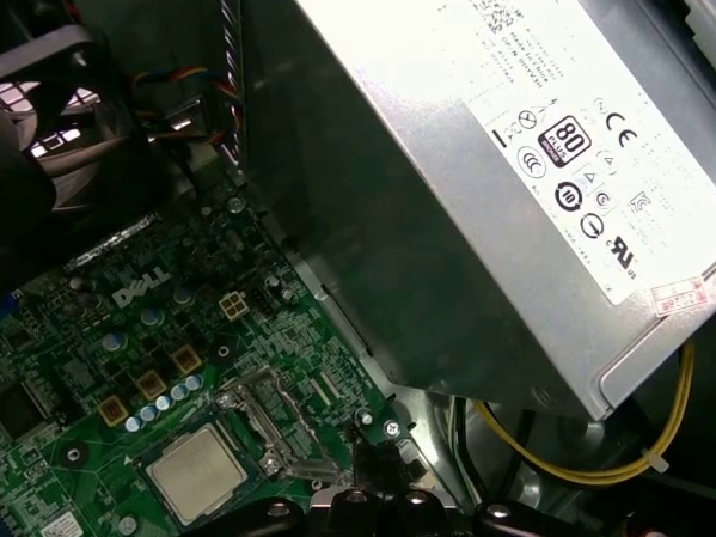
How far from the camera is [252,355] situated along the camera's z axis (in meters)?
0.221

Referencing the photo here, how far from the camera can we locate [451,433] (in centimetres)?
22.7

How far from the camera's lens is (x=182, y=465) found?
0.659ft

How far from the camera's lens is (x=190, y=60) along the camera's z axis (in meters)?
0.162

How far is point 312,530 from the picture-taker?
0.099 meters

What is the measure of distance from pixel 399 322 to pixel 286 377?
79 mm

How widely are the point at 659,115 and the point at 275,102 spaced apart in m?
0.104

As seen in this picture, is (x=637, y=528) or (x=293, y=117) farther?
(x=637, y=528)

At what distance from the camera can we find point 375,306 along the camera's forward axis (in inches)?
7.27

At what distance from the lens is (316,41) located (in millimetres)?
103

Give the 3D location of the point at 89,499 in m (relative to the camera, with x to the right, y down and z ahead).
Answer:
(-0.115, 0.098, 0.195)

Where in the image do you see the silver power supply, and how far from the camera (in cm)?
(505, 164), 10.3 cm

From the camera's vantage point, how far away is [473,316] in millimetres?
117

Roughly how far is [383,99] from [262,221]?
0.498 feet

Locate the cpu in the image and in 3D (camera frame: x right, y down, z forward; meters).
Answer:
(196,470), at (-0.070, 0.088, 0.202)

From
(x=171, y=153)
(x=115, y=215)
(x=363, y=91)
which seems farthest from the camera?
(x=171, y=153)

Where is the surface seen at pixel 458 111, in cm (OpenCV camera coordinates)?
(2.2, -3.4, 10.3)

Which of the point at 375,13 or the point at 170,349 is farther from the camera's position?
the point at 170,349
